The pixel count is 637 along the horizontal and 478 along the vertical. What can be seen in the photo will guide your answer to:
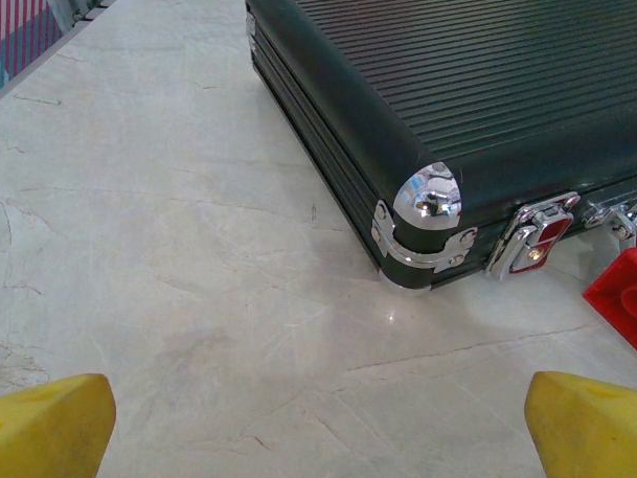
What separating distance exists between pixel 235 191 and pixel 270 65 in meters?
0.074

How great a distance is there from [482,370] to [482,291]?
0.119 feet

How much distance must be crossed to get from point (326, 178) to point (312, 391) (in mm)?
101

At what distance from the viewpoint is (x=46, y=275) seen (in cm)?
18.2

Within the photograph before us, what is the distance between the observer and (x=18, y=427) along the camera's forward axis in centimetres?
6.6

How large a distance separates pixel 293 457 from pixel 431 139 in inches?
4.55

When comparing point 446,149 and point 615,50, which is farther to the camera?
point 615,50

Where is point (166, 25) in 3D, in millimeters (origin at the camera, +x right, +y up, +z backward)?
(-128, 180, -345)

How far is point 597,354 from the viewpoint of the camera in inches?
6.26

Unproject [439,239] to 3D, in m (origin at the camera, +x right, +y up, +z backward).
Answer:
(0.040, 0.000, -0.135)

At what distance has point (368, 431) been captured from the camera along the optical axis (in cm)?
14.1

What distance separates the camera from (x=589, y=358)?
0.158 m

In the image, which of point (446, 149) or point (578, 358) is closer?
point (446, 149)

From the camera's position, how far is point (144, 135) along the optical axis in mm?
248

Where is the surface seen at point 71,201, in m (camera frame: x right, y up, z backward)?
(-0.129, 0.020, -0.212)

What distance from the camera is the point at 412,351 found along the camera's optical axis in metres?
0.160

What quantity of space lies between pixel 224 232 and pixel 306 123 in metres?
0.066

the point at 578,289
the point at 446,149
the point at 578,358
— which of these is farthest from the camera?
the point at 578,289

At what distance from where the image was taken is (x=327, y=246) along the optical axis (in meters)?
0.193

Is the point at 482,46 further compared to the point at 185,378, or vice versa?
the point at 482,46

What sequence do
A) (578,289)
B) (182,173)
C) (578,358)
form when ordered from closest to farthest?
(578,358) → (578,289) → (182,173)

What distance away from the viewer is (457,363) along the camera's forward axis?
0.514ft

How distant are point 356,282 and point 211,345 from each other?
0.215 ft
